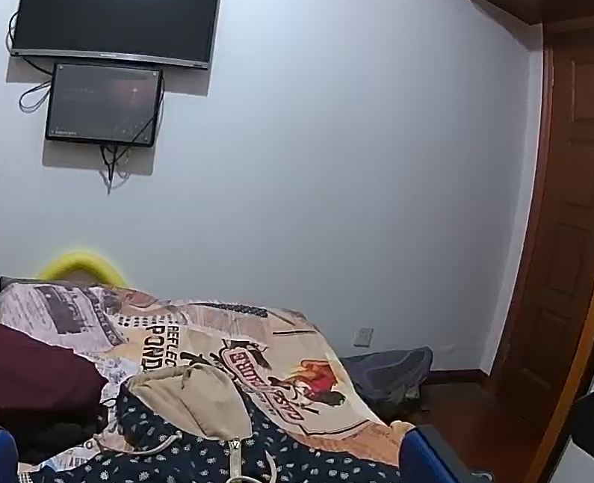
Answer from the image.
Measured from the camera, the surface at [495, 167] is 2.22 m away.
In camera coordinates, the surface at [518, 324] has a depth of 2.22 m.
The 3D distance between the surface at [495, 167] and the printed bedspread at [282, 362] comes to 1.78 m.
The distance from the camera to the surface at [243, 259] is 1.81 m.
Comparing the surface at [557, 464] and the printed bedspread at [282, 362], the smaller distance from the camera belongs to the printed bedspread at [282, 362].
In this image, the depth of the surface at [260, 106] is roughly 1.73 m.
